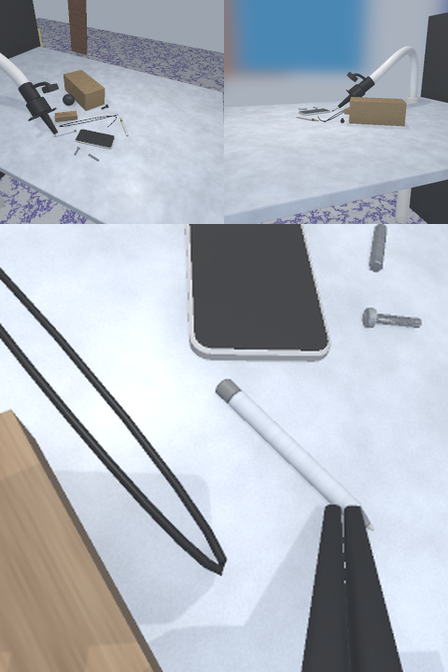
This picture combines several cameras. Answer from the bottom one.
- The phone near [250, 269] — depth, in centimetres? Return JSON.
- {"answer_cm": 20.0}
- Compute the depth of the spot at [380, 428] in camera coordinates. Report lengths in centimetres. Return JSON.
- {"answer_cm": 17.8}
- What distance is the block near [11, 587] from the camera at, in centimetres? Return JSON.
- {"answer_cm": 12.6}
- Is the pen near [287, 448] nearer the camera than the bolt near [388, 320], or is it the reverse? Return JSON.
- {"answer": "pen"}
